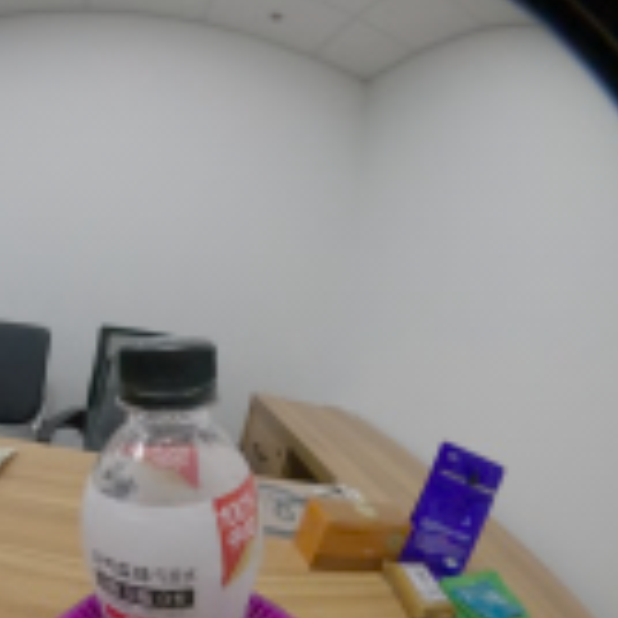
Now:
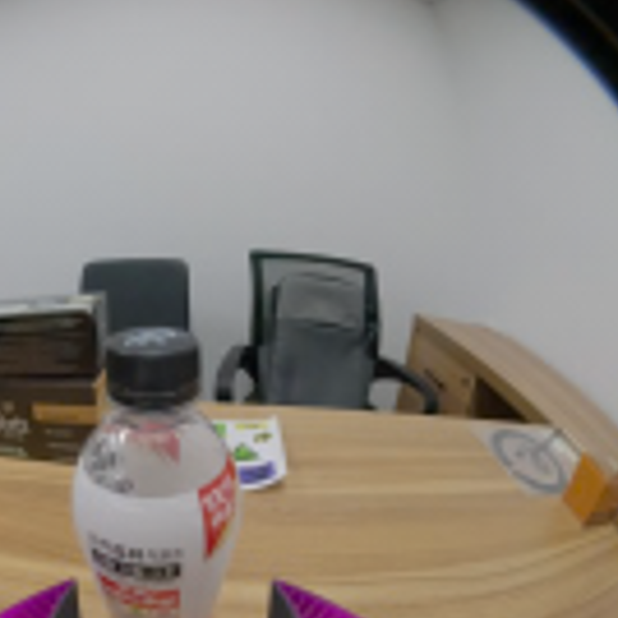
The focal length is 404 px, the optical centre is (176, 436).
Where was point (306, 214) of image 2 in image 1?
[171, 297]
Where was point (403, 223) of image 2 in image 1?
[266, 310]
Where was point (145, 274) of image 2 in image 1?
[12, 336]
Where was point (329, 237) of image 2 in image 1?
[190, 319]
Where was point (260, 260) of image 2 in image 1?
[108, 334]
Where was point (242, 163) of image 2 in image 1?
[120, 245]
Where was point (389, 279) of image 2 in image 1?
[245, 361]
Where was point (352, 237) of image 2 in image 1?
[212, 321]
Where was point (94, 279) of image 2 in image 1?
out of view
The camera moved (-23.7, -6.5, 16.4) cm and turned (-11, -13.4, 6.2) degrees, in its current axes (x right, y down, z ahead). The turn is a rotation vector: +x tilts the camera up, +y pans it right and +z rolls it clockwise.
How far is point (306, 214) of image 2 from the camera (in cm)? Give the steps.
Match in image 1: (171, 297)
Lens distortion: too large to triangulate
Depth by eye ~ 133.8 cm
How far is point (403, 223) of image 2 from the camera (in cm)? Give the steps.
Match in image 1: (266, 310)
Lens distortion: too large to triangulate
Depth by eye ~ 129.5 cm
